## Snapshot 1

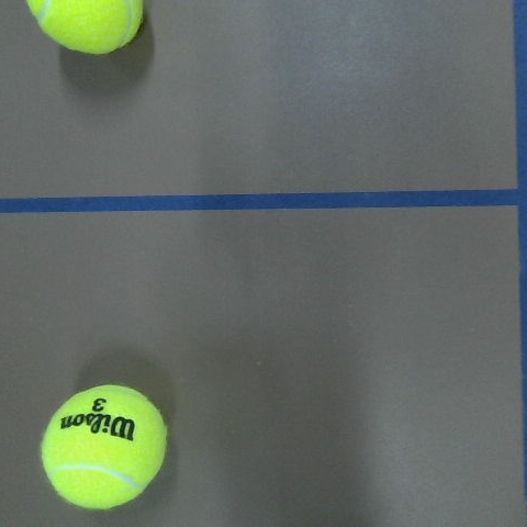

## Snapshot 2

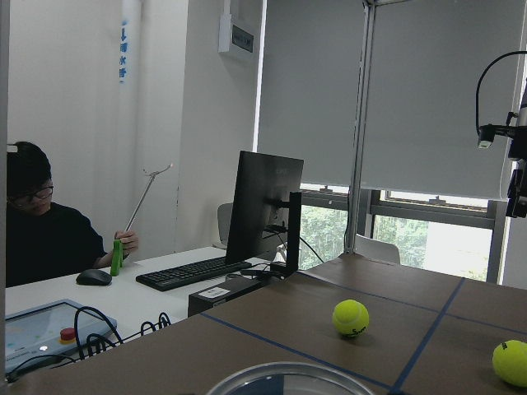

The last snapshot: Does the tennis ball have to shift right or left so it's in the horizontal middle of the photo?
left
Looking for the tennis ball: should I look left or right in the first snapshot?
left
